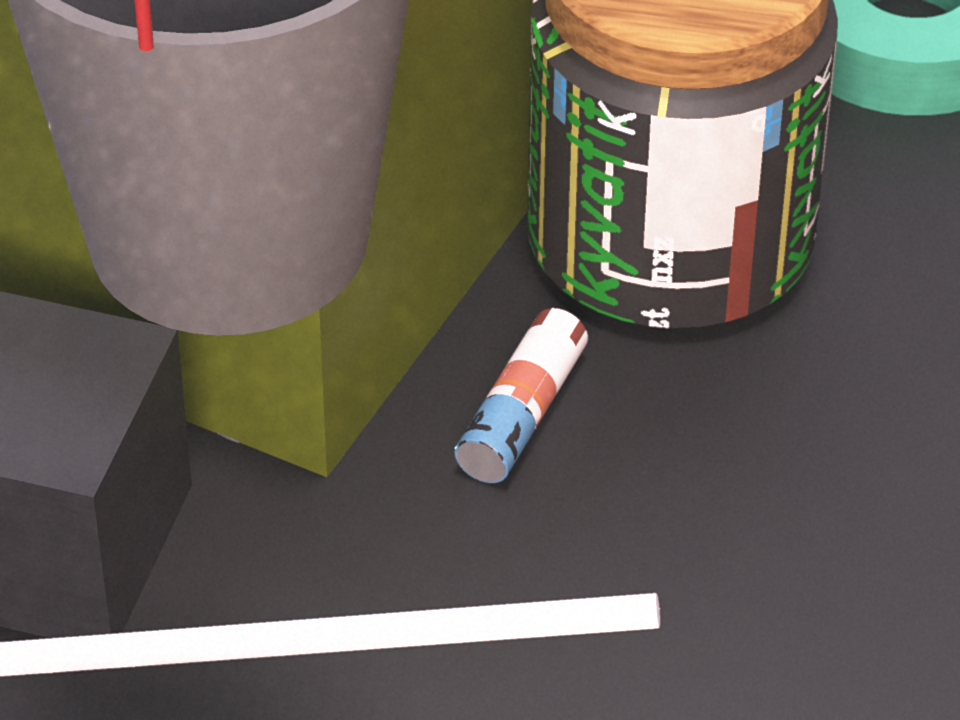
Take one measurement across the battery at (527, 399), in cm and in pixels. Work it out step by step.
Physical size ≈ 1.4 cm
Edges: (497, 381), (545, 410)
Apparent size = sqrt((545 - 497)^2 + (410 - 381)^2) = 56 px
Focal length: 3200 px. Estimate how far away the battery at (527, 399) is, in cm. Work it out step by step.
Distance from the camera = focal length * physical size / apparent size = 3200 * 1.4 / 56 = 80.0 cm
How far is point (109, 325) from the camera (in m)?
0.743
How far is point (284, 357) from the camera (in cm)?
76.0
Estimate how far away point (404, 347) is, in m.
0.801
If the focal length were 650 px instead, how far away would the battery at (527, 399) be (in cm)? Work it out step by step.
Distance from the camera = focal length * physical size / apparent size = 650 * 1.4 / 56 = 16.2 cm
